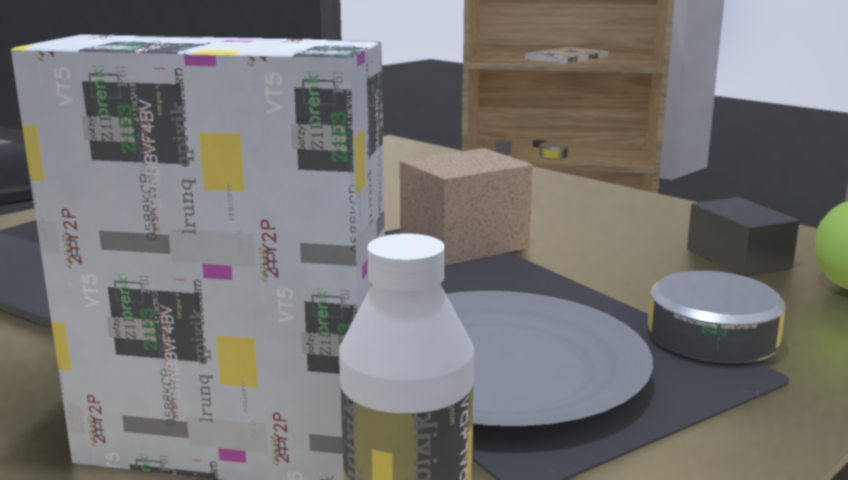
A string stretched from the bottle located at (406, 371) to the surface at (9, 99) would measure 52 cm.
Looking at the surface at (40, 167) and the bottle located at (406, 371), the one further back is the surface at (40, 167).
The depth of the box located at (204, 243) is 41 cm.
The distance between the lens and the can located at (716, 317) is 55 cm.
